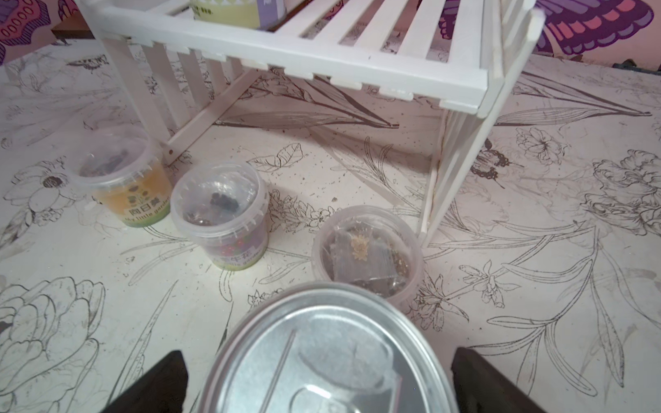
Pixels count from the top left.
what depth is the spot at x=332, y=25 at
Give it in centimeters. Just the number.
21.7
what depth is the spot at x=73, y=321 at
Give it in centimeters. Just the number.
20.6
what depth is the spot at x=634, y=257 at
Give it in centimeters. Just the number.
25.1
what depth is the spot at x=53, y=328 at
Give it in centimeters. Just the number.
20.3
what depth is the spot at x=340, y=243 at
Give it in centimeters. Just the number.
18.3
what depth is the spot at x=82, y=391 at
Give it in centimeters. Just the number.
17.9
